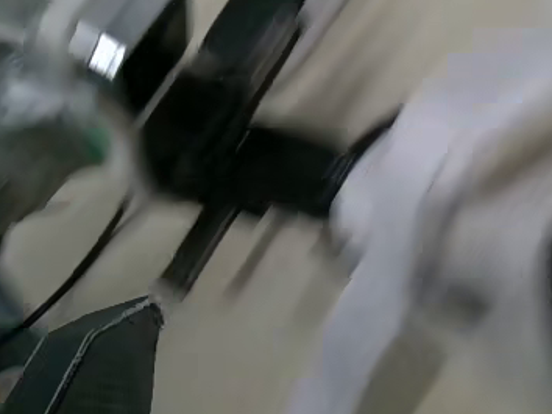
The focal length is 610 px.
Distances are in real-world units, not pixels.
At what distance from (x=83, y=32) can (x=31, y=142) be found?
11.1cm

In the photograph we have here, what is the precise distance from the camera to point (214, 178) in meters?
0.239

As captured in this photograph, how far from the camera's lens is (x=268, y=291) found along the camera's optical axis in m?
0.263

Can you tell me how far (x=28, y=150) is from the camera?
0.923 feet

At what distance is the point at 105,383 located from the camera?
78 millimetres

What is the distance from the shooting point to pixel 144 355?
95 millimetres

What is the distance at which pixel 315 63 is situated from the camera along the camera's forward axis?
1.156 ft

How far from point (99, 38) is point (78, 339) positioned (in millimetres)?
128

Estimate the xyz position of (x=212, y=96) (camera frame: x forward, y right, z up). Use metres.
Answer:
(0.231, -0.023, 0.040)

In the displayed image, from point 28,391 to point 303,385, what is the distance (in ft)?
0.537

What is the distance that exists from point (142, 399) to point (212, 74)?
16.3 centimetres

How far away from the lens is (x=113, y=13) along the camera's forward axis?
185 mm

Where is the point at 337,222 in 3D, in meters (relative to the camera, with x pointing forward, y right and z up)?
(0.201, 0.021, -0.005)

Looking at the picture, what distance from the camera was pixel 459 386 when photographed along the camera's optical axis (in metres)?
0.181

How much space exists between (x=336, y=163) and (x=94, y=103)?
0.270ft

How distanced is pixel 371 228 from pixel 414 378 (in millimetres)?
54

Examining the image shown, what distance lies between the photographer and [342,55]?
340 millimetres

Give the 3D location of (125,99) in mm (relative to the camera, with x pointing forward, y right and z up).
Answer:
(201, -47, 34)
